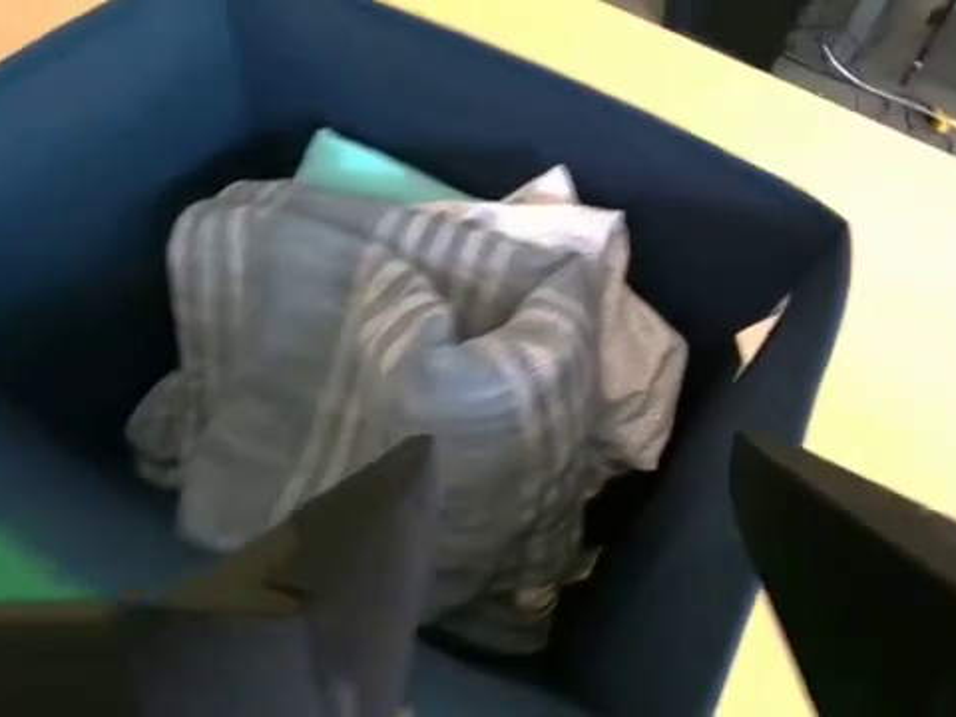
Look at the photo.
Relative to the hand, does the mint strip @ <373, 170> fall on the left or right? Looks like left.
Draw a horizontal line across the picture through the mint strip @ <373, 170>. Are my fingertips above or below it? In the picture, the fingertips are below the mint strip @ <373, 170>.
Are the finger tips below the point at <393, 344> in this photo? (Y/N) Y.
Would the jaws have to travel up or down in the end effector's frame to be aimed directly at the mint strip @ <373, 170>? It's up in the gripper's frame.
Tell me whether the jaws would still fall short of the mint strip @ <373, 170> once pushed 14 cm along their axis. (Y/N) Y
